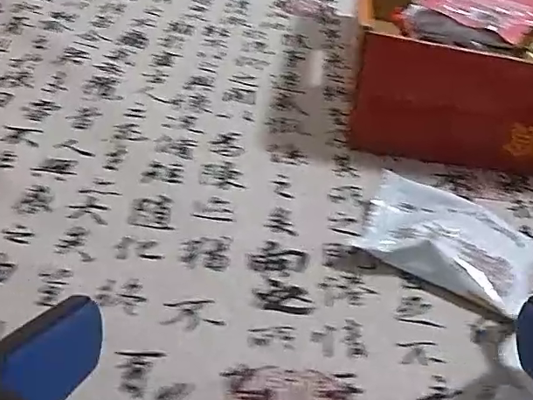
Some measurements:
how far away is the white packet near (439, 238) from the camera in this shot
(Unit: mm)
Depth: 279 mm.
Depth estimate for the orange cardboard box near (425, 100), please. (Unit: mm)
About 340 mm.
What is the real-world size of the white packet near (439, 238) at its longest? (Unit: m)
0.083 m or so.
